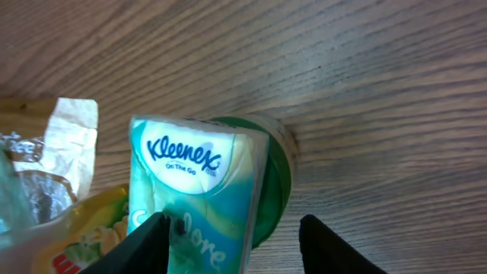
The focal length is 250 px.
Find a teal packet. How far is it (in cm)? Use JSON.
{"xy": [200, 158], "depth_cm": 8.6}
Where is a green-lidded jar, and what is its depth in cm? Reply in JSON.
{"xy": [271, 187], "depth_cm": 10.8}
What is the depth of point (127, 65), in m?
0.220
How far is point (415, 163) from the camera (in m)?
0.164
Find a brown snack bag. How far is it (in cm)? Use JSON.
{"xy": [48, 125], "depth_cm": 23.1}
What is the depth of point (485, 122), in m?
0.151
